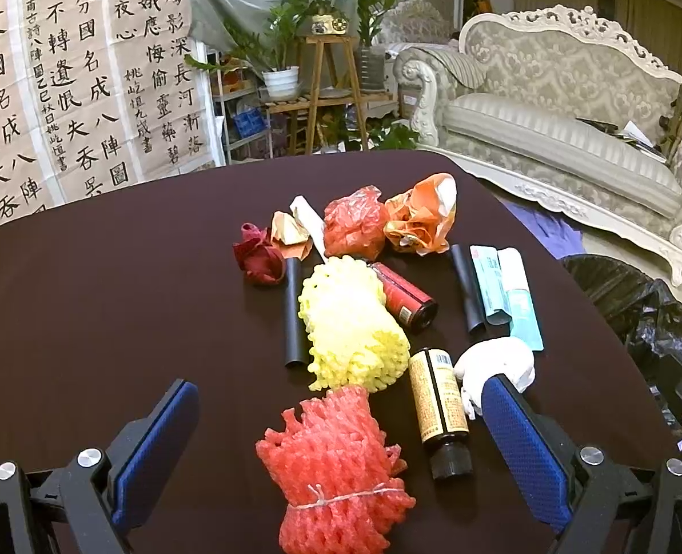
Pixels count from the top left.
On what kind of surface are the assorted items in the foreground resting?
A dark tabletop.
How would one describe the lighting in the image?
The scene is lit well enough for the objects to be seen clearly.
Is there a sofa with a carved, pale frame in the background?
Yes, there is.
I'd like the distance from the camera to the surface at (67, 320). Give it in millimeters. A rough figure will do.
221
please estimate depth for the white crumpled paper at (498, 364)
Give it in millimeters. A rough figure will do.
158
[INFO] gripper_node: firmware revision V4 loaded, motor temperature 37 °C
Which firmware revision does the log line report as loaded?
The log line reports that firmware revision V4 was loaded.
